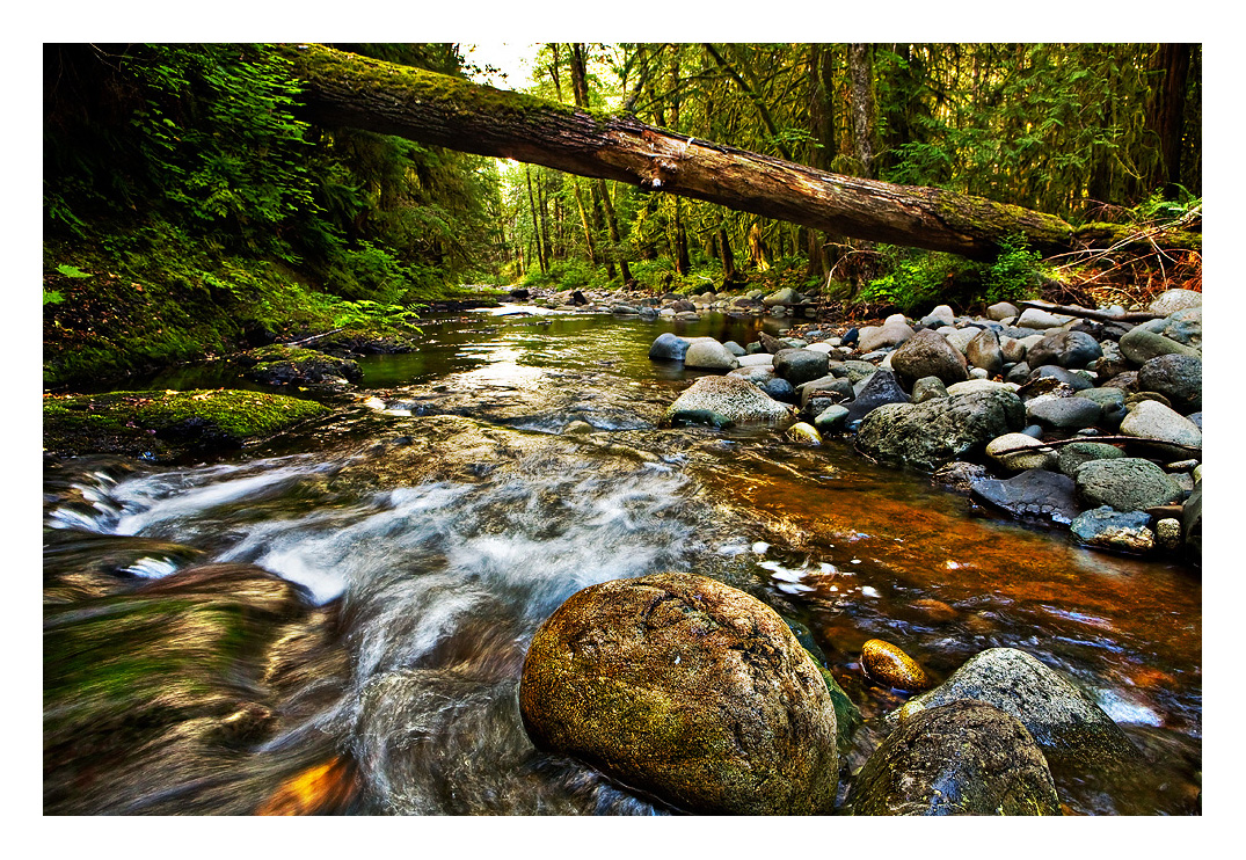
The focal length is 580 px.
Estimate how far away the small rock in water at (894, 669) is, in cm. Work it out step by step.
Opposite edges: (861, 654), (928, 680)
Real size ≈ 26.3 cm
Size in the image = √((928 - 861)² + (680 - 654)²) = 72 px
Depth = focal length · real size / size in the image = 580 · 26.3 / 72 = 211.9 cm
